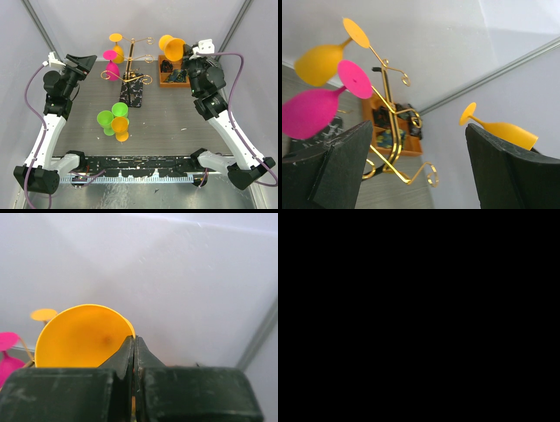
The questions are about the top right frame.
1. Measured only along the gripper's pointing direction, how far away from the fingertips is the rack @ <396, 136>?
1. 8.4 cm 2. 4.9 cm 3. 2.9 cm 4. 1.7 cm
1
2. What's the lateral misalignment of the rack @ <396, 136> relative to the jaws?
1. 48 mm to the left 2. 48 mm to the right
1
